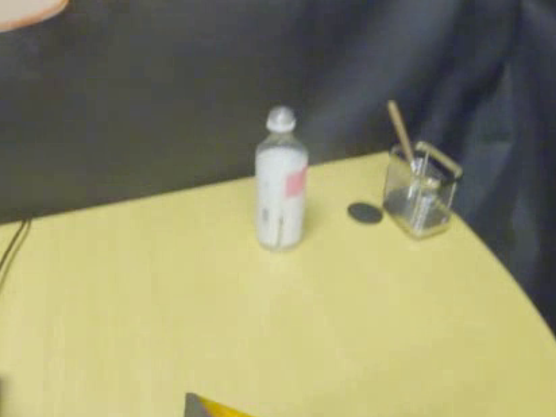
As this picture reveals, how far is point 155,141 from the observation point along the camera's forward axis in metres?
0.492

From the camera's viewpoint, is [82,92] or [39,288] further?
[82,92]

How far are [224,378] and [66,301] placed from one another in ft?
0.505

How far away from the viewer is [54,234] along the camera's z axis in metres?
0.393

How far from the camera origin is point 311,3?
45.1 centimetres

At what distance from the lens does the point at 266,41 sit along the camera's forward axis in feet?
1.520

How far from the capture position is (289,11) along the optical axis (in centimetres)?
44.9

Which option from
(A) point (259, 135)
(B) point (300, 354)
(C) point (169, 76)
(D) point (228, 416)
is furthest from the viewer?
(A) point (259, 135)

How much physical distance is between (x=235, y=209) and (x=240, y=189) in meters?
0.045

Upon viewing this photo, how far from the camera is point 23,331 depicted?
0.933 ft

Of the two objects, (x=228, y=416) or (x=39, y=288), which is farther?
(x=39, y=288)

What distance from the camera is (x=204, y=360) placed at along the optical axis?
285 millimetres

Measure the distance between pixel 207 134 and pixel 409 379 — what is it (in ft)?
1.234

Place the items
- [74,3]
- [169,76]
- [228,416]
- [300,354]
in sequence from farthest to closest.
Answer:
1. [169,76]
2. [74,3]
3. [300,354]
4. [228,416]

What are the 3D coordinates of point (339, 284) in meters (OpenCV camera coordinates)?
(0.055, 0.068, 0.357)

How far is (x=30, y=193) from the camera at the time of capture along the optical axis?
46.8 centimetres

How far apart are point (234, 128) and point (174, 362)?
0.332 m

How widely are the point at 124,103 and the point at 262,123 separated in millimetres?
171

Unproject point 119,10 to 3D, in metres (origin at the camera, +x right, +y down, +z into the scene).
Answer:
(-0.138, -0.232, 0.379)

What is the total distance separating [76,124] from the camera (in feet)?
1.450

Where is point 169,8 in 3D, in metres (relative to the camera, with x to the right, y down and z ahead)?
(-0.090, -0.235, 0.399)

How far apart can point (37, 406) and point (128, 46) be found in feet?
1.297

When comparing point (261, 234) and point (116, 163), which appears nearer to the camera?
point (261, 234)
